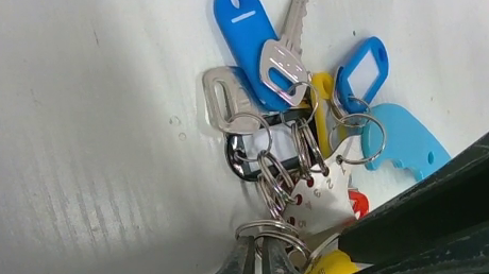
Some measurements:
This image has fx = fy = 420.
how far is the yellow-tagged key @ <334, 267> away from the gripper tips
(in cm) Roughly 2.8 cm.
